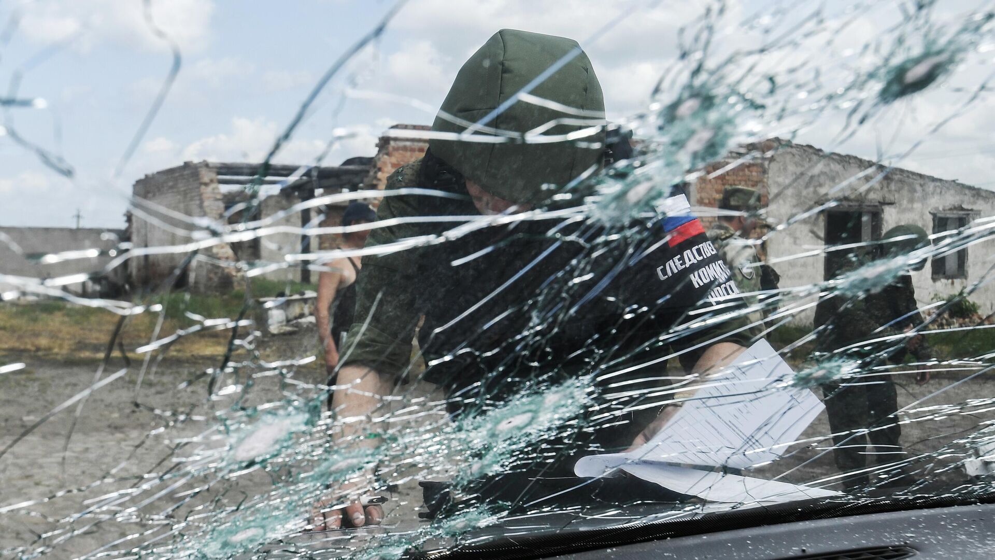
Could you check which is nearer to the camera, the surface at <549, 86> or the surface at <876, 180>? The surface at <549, 86>.
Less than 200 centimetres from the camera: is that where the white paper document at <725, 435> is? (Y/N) Y.
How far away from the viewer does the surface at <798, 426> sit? ~117.7 centimetres.
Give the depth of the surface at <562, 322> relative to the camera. ~103.2 centimetres.
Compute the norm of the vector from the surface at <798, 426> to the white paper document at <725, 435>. ~9.7 centimetres.
